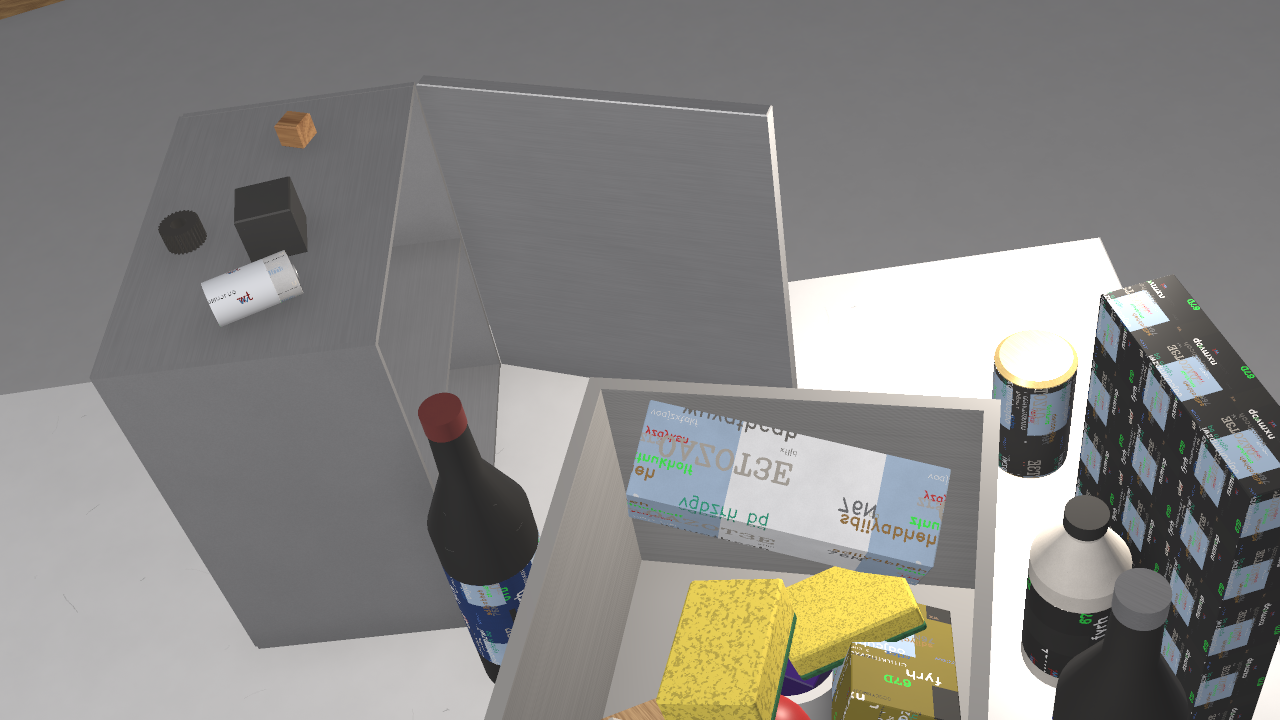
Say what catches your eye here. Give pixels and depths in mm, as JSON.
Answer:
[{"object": "gear", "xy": [182, 232], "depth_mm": 1022}, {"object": "can", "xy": [1034, 401], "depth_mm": 1124}]

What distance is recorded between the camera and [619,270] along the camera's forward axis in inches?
48.35

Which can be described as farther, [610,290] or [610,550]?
[610,290]

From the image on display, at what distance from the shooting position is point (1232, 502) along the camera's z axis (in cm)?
83.2

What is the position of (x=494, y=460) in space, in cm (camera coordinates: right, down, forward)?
(-13.6, 9.4, 129.9)

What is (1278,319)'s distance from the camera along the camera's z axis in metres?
2.46

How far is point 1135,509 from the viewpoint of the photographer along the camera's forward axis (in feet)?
3.22

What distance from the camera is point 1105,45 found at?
3086 millimetres

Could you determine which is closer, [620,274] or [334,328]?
[334,328]

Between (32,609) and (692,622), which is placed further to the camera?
(32,609)

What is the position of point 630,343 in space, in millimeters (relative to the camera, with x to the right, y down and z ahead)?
(-9, -15, 1295)

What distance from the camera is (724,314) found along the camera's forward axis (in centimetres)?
122.4

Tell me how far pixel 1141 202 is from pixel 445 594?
2.01 meters

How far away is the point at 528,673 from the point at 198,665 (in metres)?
0.42

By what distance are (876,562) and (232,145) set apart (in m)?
0.60

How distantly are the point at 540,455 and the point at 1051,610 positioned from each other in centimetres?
49.8

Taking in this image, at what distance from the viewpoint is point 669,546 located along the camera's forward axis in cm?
117.0

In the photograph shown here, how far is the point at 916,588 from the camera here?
113.5 cm
